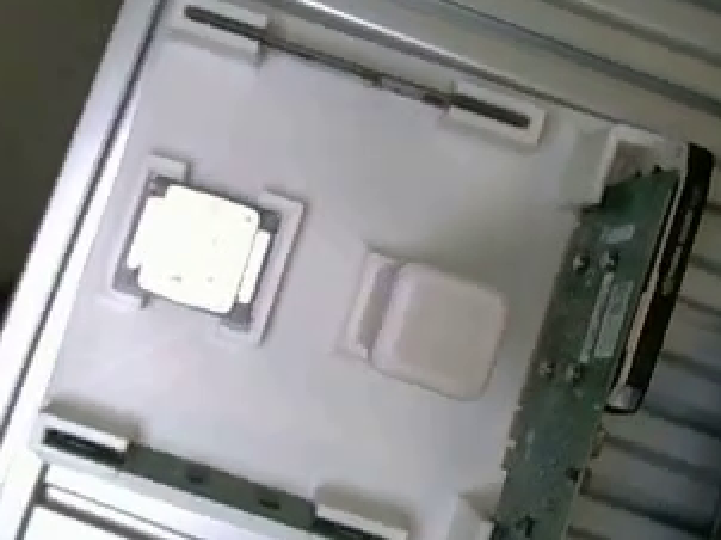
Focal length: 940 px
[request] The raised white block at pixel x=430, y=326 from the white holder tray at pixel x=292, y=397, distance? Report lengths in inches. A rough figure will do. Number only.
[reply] 6
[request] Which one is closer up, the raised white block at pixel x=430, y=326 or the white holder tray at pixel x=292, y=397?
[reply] raised white block
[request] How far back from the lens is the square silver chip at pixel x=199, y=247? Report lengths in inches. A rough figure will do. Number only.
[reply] 14
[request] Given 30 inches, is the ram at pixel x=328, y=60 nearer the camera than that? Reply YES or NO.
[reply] YES
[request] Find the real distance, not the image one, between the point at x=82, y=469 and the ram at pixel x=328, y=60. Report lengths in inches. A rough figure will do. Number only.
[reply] 7
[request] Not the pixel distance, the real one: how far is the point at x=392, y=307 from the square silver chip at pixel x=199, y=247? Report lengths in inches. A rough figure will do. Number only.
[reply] 6
